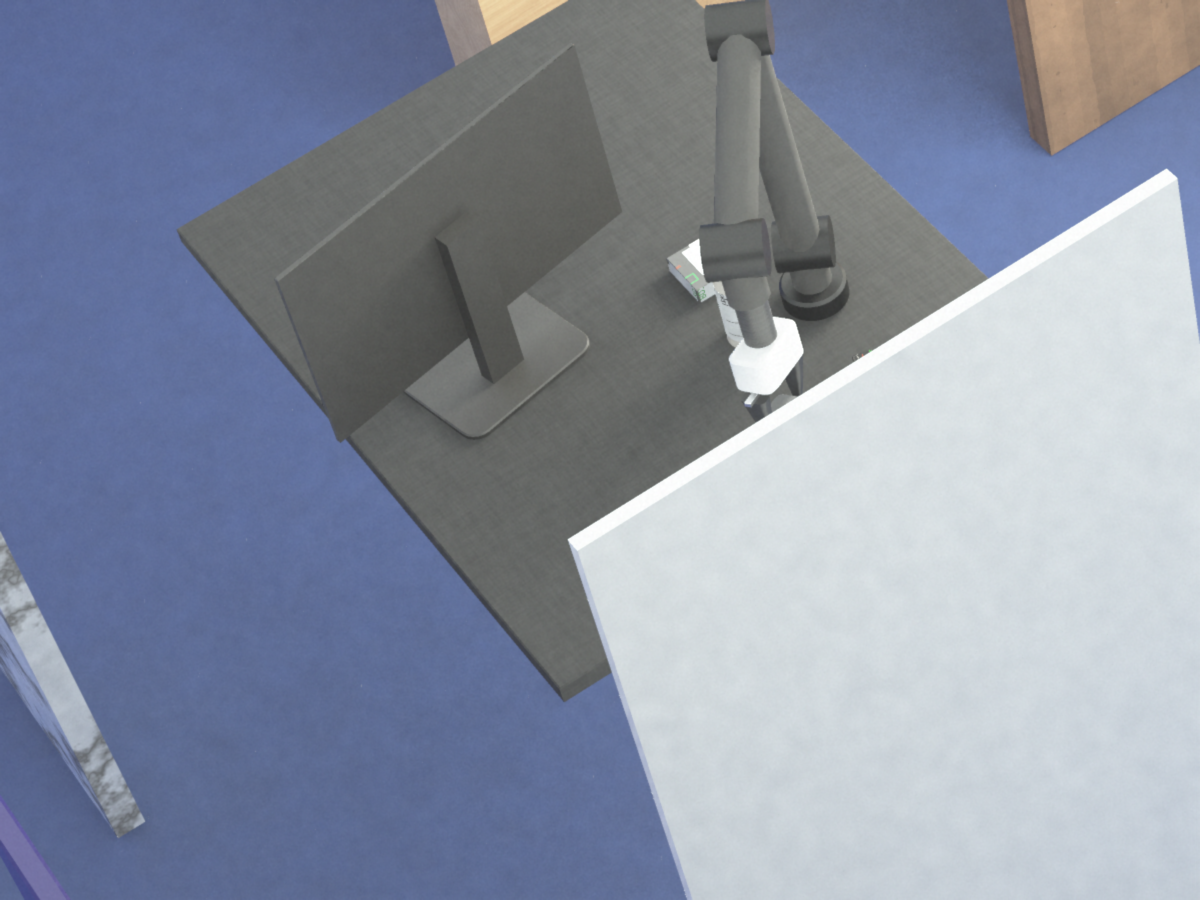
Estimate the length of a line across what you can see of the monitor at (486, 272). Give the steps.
Actual span: about 50.5 cm
Edge pixels: (322, 403), (611, 174)
Span in the image = sqrt((611 - 322)^2 + (403 - 174)^2) = 369 px
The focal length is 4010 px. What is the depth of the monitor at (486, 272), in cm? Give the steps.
Distance from the camera = focal length * actual span / span in the image = 4010 * 50.5 / 369 = 548.8 cm
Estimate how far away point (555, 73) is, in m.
5.110
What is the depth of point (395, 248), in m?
5.063
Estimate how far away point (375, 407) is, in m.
5.187
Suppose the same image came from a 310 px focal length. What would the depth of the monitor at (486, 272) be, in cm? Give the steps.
Distance from the camera = focal length * actual span / span in the image = 310 * 50.5 / 369 = 42.4 cm
